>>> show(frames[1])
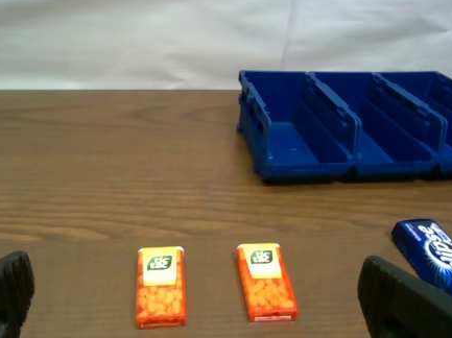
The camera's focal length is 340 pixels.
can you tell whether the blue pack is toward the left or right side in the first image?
right
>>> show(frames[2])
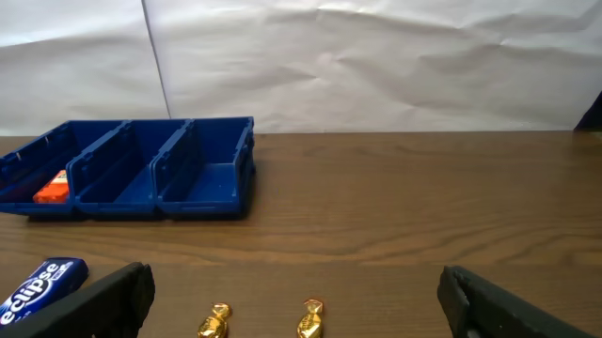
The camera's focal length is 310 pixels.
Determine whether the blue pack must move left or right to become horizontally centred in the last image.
right
